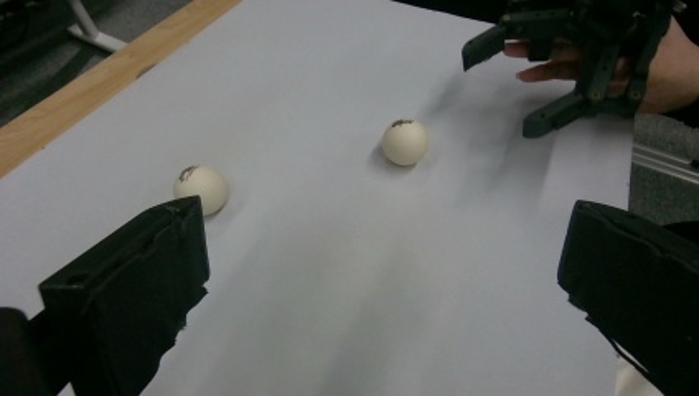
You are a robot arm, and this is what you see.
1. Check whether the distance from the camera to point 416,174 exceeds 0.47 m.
No.
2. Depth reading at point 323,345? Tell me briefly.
Looks like 0.237 m.
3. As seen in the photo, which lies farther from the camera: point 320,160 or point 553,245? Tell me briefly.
I think point 320,160.
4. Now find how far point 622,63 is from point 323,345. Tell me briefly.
~0.293 m
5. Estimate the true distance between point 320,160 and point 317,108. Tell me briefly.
They're about 0.072 m apart.
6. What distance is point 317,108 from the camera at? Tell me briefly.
It's 0.371 m away.
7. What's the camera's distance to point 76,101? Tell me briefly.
0.400 m or so.
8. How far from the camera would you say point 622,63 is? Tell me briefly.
0.259 m.
